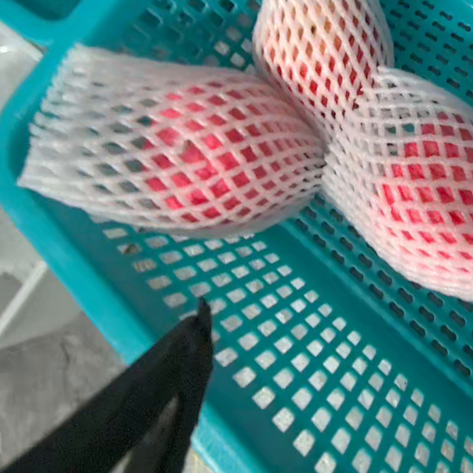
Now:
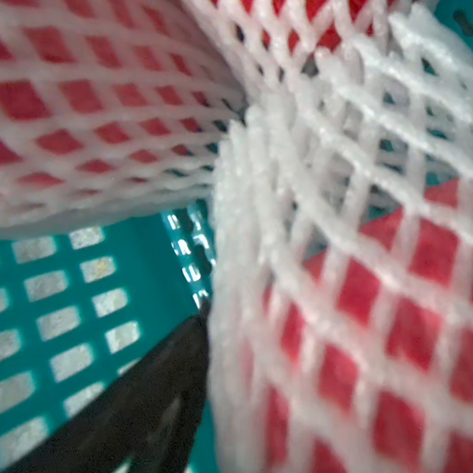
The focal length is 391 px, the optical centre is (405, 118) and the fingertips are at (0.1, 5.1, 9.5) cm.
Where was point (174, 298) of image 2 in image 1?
[311, 266]
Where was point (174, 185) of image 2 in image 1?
[306, 188]
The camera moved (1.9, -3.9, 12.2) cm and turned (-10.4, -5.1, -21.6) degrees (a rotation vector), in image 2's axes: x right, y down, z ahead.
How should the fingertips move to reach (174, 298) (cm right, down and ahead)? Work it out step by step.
In image 1: (311, 266)
Lens distortion: small
Corrected for the turn = (311, 266) rotated by (10.4, 5.1, 21.6) degrees = (318, 153)
Parallax in y = 153 - 298 = -145 px
Pixels from centre = 153 - 118 = 35 px
Depth = (focal length * move down - pixels from centre * move ahead) / parallax = (391 * (-3.9) - 35 * 12.2) / (-145) = (-1524.9 - 427) / (-145) = -1951.9 / (-145) = 13.5 cm
Right of the camera ≈ -8.0 cm
Down from the camera ≈ 5.8 cm
From the fingertips = (right, down, depth) - fingertips = (-8.0, 5.8, 13.5) - (0.1, 5.1, 9.5) = (-8.1, 0.7, 4.0) cm
If I closed now, would that point be between the fingertips? no
